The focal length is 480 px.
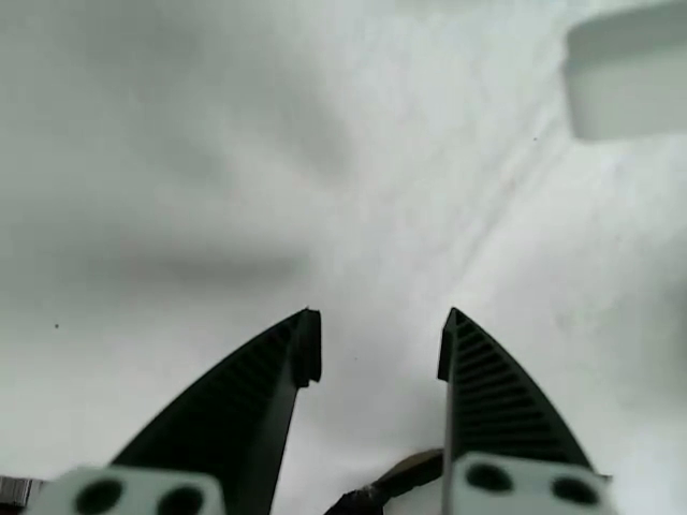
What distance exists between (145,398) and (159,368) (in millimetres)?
17

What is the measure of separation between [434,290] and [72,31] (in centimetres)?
12.8

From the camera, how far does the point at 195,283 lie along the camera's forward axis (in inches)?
6.28

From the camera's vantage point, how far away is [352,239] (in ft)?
0.51

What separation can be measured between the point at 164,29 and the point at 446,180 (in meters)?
0.09

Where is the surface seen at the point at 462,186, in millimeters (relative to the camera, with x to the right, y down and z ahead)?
(36, -22, 148)

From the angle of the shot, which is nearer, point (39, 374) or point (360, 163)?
point (360, 163)

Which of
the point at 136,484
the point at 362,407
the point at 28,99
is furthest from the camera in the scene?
the point at 362,407

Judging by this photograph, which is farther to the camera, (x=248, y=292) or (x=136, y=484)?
(x=248, y=292)

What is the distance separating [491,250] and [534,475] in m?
0.10

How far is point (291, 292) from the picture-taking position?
0.17 metres

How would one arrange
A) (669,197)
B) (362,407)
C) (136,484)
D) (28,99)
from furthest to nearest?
1. (362,407)
2. (669,197)
3. (28,99)
4. (136,484)

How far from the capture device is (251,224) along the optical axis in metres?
0.15

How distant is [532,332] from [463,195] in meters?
0.07

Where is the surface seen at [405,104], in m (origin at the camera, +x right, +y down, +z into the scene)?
(0.017, -0.042, 0.133)

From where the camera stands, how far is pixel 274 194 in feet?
0.47

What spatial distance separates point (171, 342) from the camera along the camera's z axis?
0.17 meters

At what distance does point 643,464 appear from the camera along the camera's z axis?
0.785 ft

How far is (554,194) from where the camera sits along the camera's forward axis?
15.3 cm

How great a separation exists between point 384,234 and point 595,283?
0.08 meters

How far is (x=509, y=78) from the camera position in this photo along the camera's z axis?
13.2 cm

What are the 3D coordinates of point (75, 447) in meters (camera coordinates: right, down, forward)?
(-0.109, 0.077, 0.198)

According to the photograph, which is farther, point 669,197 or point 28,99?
point 669,197
